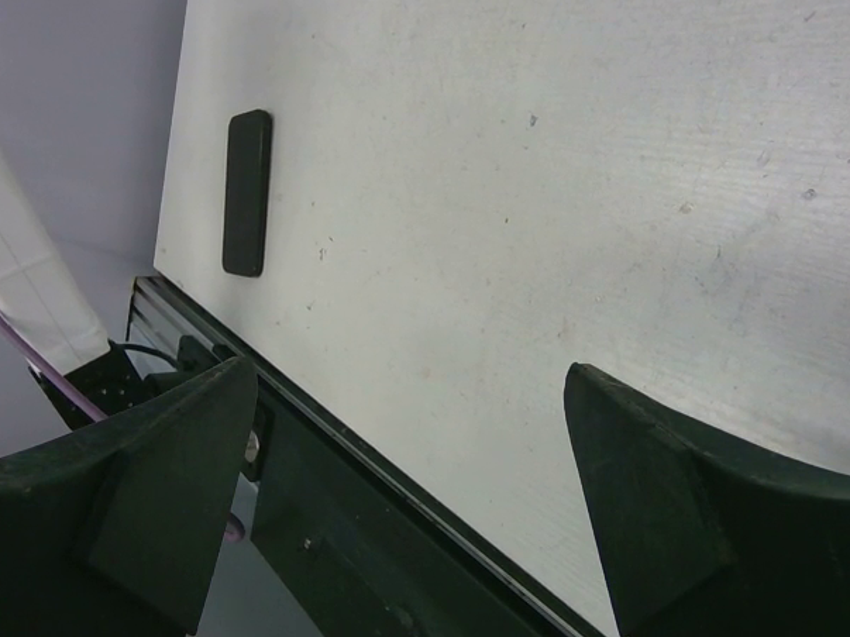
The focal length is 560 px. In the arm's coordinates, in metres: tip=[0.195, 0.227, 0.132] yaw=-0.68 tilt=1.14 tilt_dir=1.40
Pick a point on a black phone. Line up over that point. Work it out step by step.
Black phone: pixel (250, 134)
Spot straight below the gripper: (641, 356)
Error right in the image ≈ -0.345 m
Error up in the image ≈ 0.184 m
Image right, in the arm's axes = (cos(yaw), sin(yaw)) = (cos(-0.68), sin(-0.68)) = (0.778, -0.629)
Image up, in the arm's axes = (-sin(yaw), cos(yaw)) = (0.629, 0.778)
Move = error right × image right + error up × image up = -0.345 × (0.778, -0.629) + 0.184 × (0.629, 0.778) = (-0.153, 0.360) m
Target = tip + move = (0.195, 0.227) + (-0.153, 0.360) = (0.042, 0.587) m
Distance to move = √((-0.153)² + 0.360²) = 0.391 m
Lined up before the move (within 0.02 m)? 0.391 ≥ 0.02, so no
